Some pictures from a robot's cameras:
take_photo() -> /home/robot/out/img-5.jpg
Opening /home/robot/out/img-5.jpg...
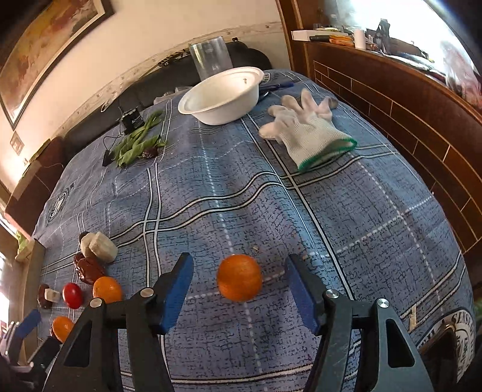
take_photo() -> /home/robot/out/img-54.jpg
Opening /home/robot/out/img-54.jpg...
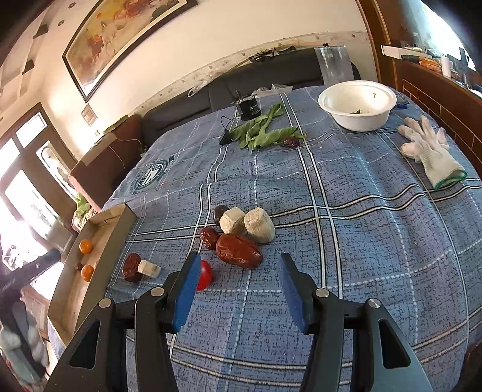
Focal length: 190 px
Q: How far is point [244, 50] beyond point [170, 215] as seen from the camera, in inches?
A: 29.6 inches
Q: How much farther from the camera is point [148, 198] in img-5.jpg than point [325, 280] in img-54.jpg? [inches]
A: 2.8 inches
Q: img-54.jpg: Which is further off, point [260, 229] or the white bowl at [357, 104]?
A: The white bowl at [357, 104]
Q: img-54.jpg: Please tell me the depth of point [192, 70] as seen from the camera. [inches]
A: 48.9 inches
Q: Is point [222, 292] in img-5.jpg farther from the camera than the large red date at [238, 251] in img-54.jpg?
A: No
